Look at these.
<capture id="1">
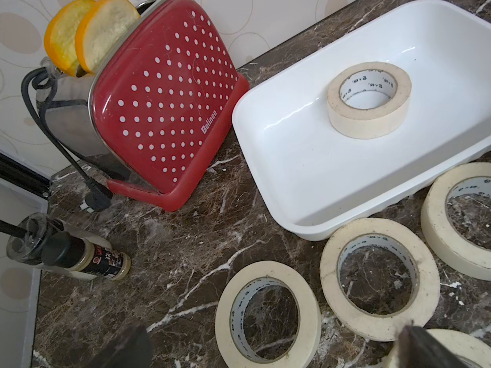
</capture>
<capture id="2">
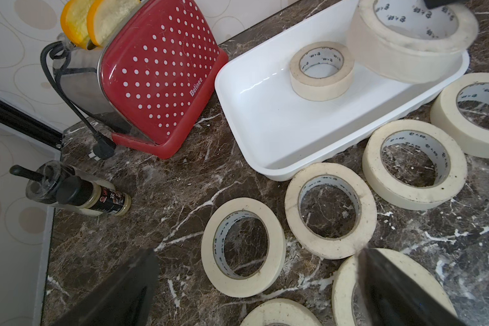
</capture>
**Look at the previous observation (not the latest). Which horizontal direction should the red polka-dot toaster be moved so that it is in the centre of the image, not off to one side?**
Right.

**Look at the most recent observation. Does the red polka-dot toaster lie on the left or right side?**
Left.

